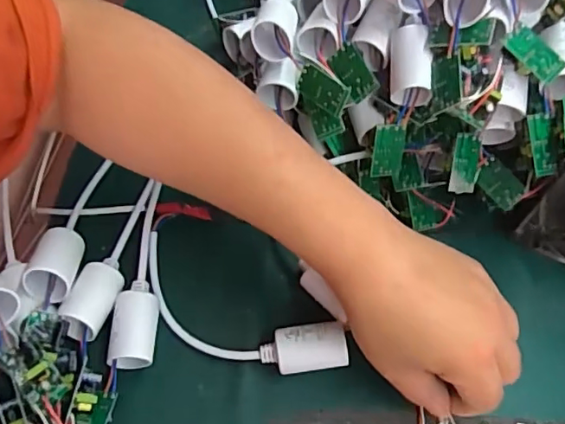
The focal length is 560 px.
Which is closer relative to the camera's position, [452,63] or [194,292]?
[452,63]

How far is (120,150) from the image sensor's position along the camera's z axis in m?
0.344

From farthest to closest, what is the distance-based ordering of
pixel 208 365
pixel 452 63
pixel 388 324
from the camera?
1. pixel 208 365
2. pixel 452 63
3. pixel 388 324

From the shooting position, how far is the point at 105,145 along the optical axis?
0.347 meters

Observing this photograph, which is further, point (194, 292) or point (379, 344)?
point (194, 292)

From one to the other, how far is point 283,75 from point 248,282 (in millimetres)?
142

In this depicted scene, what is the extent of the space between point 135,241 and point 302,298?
124mm

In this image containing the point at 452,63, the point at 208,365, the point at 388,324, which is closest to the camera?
the point at 388,324

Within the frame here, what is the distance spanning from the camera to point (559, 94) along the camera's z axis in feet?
1.148

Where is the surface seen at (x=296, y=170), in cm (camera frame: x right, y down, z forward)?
(0.7, -2.2, 30.1)

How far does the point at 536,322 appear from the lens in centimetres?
38.2

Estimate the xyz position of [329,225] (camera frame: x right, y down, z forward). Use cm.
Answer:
(2.5, 0.7, 29.6)

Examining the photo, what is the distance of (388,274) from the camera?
11.40 inches

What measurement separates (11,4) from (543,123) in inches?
12.35

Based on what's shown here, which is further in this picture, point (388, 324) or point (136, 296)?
point (136, 296)

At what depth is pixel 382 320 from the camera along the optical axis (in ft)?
0.964

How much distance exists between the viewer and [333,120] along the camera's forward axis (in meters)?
0.367

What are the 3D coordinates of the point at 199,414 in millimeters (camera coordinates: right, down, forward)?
(-51, 125, 341)

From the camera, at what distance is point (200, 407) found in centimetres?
34.4

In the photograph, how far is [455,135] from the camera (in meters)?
0.363

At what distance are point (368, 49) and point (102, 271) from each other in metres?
0.225

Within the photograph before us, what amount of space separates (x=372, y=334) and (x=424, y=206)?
5.34 inches
